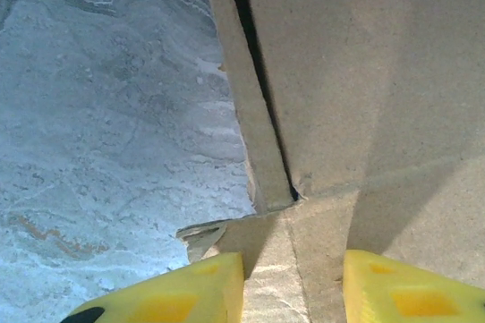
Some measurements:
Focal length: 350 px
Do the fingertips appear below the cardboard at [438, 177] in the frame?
yes
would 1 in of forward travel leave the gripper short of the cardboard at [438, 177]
no
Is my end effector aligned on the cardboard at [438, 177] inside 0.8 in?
no
